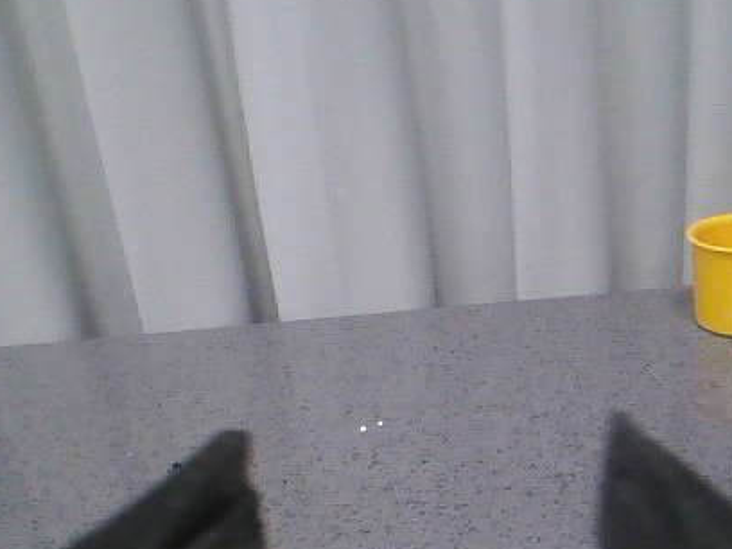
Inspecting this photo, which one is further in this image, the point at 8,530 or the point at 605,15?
the point at 605,15

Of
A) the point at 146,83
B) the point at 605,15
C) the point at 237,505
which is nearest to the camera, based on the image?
the point at 237,505

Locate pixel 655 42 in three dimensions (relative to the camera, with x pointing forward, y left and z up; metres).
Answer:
(0.642, -0.215, 0.172)

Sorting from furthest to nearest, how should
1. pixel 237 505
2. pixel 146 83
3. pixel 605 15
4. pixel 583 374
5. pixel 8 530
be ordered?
pixel 146 83 → pixel 605 15 → pixel 583 374 → pixel 8 530 → pixel 237 505

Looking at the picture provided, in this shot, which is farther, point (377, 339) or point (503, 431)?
point (377, 339)

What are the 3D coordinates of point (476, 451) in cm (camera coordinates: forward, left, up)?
(51.5, -6.5, -10.5)

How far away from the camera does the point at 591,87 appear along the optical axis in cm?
65.0

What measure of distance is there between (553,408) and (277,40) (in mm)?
331

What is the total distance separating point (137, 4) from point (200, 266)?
8.03 inches

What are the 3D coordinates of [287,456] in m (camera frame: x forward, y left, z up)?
(0.543, 0.047, -0.112)

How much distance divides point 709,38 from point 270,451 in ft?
1.389

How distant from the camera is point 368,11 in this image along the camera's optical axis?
0.643 m

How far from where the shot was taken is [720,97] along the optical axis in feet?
2.096

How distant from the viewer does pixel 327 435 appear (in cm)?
55.8

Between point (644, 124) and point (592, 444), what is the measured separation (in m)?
0.281

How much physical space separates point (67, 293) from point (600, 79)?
1.526ft

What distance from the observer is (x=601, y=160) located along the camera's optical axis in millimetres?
672

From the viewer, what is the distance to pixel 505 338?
65.5 cm

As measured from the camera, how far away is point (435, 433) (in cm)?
54.1

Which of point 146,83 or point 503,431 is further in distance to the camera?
point 146,83

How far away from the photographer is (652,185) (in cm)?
68.1

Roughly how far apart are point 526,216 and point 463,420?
0.686 feet

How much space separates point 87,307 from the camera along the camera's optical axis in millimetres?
776
